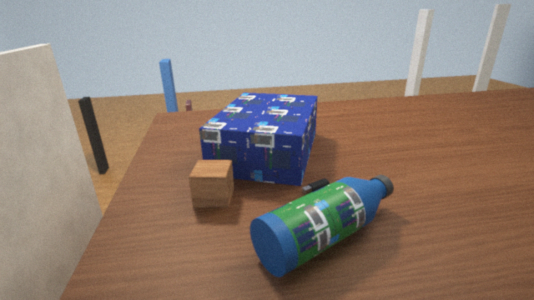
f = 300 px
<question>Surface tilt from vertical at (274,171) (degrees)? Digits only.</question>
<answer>0</answer>
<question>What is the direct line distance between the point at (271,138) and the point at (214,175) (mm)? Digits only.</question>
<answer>99</answer>
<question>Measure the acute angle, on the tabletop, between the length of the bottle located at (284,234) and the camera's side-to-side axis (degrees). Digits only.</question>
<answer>36</answer>
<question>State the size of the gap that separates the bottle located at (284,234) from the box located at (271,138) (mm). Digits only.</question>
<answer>71</answer>
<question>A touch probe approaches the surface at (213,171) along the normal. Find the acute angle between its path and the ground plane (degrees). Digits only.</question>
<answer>90</answer>
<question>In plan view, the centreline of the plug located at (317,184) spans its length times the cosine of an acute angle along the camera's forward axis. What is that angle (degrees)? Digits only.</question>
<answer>58</answer>
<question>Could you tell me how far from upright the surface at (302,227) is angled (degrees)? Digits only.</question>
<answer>49</answer>
